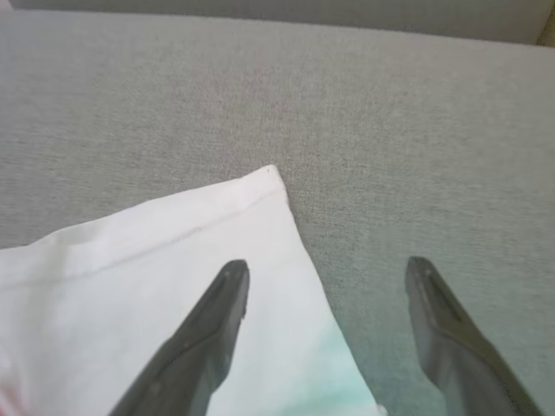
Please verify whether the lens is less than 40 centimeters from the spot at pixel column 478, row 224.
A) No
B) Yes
B
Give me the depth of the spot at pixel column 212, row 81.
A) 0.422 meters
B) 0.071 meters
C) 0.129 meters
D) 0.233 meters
D
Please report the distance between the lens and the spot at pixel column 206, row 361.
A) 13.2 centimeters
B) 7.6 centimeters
B
